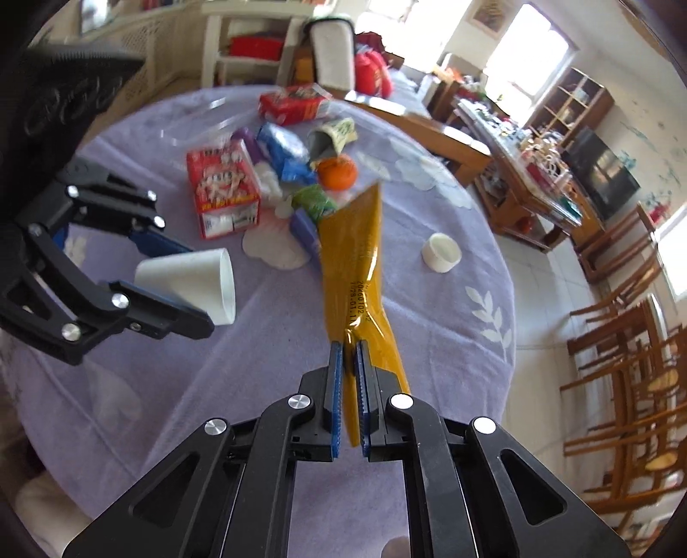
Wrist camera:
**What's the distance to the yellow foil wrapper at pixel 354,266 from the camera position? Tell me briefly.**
Maybe 121 mm.

